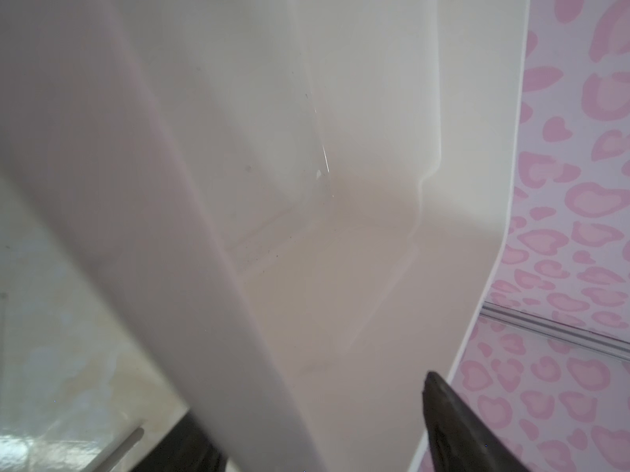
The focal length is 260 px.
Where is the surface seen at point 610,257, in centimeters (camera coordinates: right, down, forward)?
(51.8, 3.6, 43.7)

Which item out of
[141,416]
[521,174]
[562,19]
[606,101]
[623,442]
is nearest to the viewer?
[141,416]

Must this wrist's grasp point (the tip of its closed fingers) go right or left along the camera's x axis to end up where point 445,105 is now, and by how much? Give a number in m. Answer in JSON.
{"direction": "right", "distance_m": 0.094}

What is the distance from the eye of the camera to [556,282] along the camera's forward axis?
0.541 metres

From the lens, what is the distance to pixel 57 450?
0.167 meters

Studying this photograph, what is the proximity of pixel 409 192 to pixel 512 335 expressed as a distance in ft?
2.285

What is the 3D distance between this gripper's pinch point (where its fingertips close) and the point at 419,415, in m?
0.081

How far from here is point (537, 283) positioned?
57.4cm

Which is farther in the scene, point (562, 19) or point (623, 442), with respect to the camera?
point (623, 442)

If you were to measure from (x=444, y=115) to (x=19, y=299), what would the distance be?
28.3cm

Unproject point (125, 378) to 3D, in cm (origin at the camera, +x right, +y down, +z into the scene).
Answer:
(-12.8, 9.1, 18.7)

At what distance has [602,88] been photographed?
29.2 cm

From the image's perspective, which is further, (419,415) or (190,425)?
(419,415)

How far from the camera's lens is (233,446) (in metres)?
0.076

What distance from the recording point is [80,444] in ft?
0.575

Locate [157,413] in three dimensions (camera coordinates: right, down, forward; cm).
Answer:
(-11.7, 12.5, 20.6)

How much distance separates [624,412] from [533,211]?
0.467m

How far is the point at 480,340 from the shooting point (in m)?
0.718

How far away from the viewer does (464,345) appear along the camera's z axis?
0.163 metres

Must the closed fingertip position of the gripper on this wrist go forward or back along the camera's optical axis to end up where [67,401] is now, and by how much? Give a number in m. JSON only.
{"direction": "forward", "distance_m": 0.073}

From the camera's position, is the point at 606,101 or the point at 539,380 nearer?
the point at 606,101

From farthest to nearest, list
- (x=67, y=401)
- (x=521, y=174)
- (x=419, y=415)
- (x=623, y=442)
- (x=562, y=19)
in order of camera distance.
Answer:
(x=623, y=442) → (x=521, y=174) → (x=562, y=19) → (x=67, y=401) → (x=419, y=415)

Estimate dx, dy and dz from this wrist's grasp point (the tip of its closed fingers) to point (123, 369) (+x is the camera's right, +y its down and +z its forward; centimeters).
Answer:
(-13.2, 3.3, 9.1)

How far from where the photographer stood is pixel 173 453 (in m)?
0.064

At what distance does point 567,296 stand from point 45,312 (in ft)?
2.671

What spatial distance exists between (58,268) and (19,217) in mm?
30

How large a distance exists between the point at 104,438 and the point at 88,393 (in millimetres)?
35
